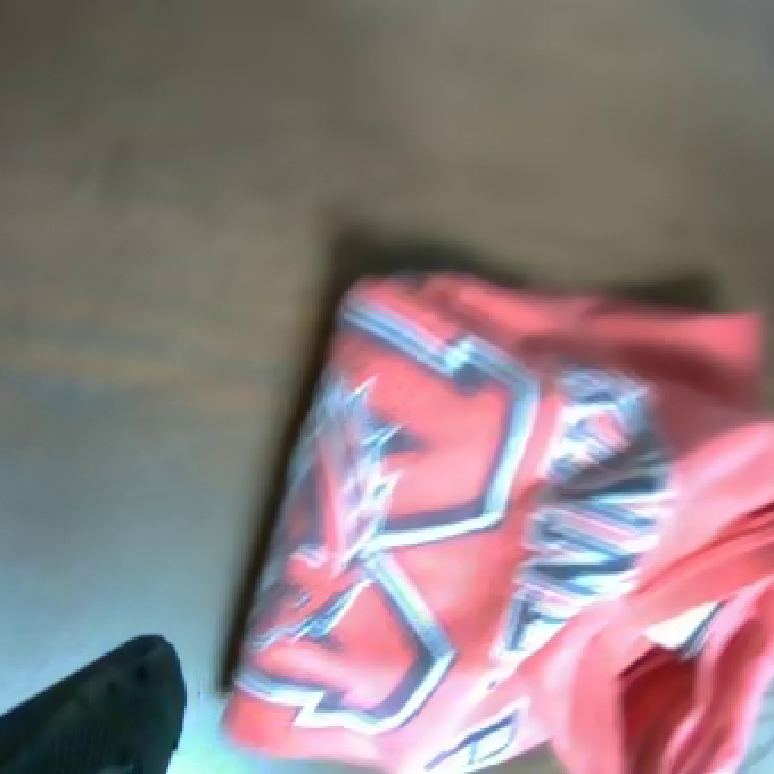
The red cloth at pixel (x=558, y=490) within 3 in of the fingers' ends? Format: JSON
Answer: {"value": false}
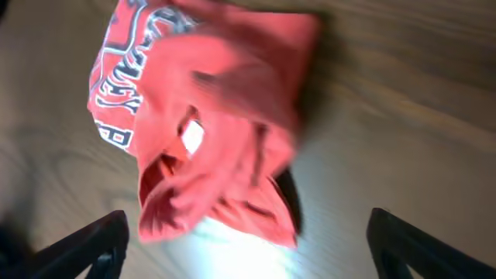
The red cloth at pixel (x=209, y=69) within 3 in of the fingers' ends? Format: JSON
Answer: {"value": false}
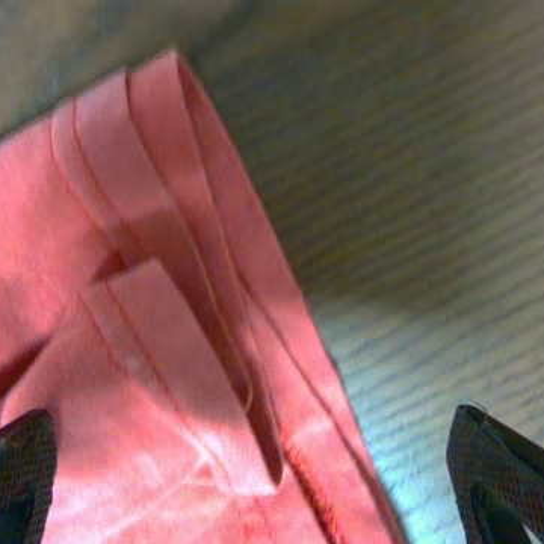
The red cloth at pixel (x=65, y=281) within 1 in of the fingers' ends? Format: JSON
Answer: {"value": false}
